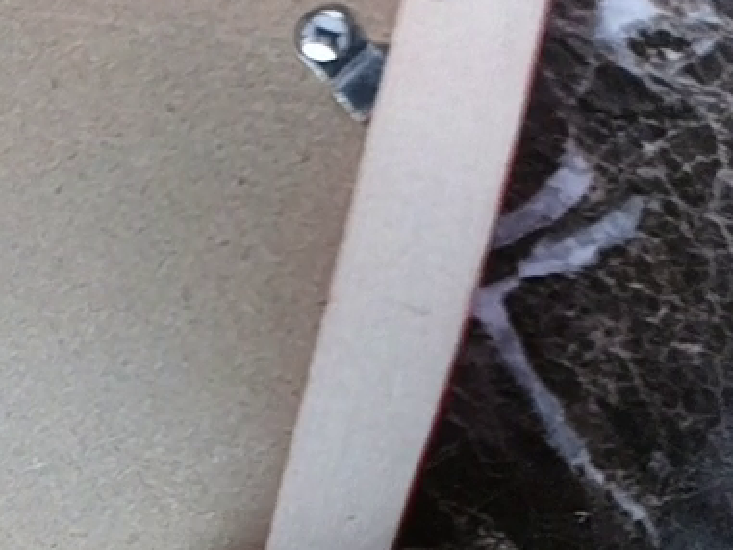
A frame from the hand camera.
Measure point column 291, row 320 to point column 10, row 108, straight line. Report lengths in m.
0.057

what is distance between point column 680, row 141 and point column 572, row 474
Report lengths in m.
0.049

Can you tell how far point column 572, row 474 is from the camera? Report lengths in m.
0.089

From this vantage point, how far off is point column 468, row 343? Report lengths in m.
0.091

Camera distance of point column 10, row 108? Report lengths in m.
0.093

Can you tell how far point column 712, row 418 is from the camera? Report lengths in m.
0.084

Is point column 291, row 320 less than 0.037 m away from where the picture was taken? (yes/no)
No

